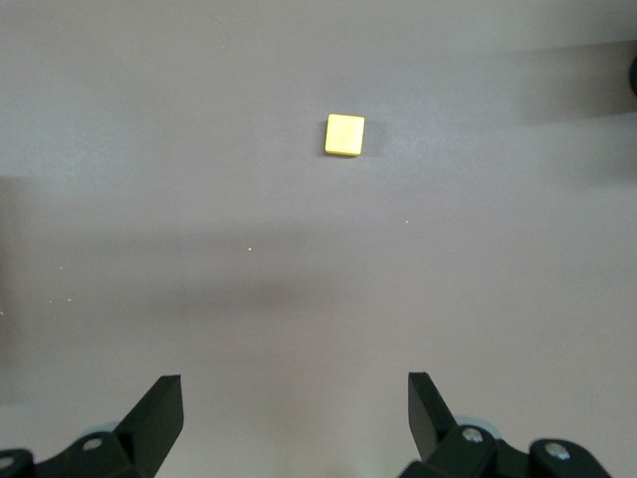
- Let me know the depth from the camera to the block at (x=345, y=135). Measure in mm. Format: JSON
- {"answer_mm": 529}
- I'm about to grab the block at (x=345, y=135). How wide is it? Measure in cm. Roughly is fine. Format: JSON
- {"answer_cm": 5}
